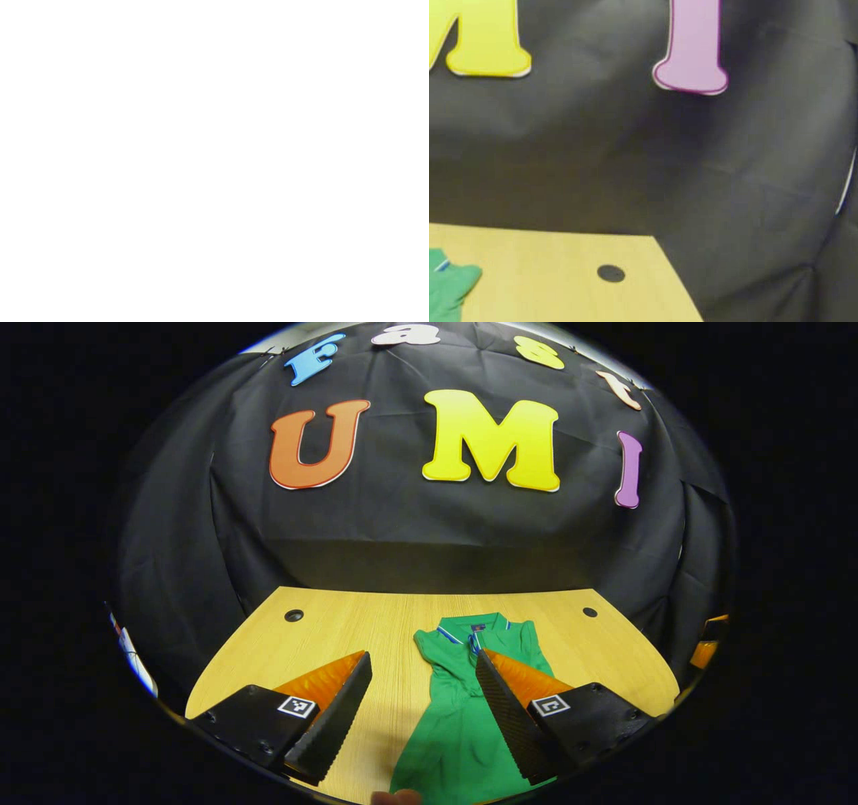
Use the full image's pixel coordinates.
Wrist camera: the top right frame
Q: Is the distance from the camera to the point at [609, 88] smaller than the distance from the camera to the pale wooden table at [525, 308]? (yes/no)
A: no
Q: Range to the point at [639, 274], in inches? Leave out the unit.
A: 24.3
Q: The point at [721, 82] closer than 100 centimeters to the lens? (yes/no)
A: yes
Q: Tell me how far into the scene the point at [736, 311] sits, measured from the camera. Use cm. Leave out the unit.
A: 78.9
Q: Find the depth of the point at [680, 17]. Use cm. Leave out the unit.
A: 59.0
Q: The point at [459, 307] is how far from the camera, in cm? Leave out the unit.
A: 38.3
